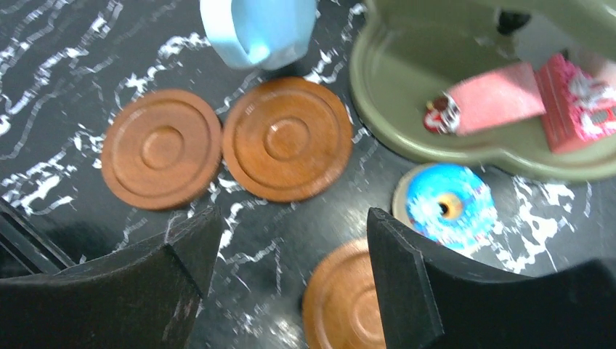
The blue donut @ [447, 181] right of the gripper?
yep
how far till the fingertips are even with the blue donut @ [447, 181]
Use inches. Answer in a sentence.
Looking down the gripper's axis, the fingertips are behind the blue donut @ [447, 181] by 2.3 inches.
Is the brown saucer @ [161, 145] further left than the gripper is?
yep
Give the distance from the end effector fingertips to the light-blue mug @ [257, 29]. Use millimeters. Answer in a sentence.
The gap from the gripper tips to the light-blue mug @ [257, 29] is around 107 millimeters.
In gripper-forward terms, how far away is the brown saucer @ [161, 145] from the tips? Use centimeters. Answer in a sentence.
Along the gripper's pointing direction, the brown saucer @ [161, 145] lies ahead of the fingertips by 11.7 centimeters.
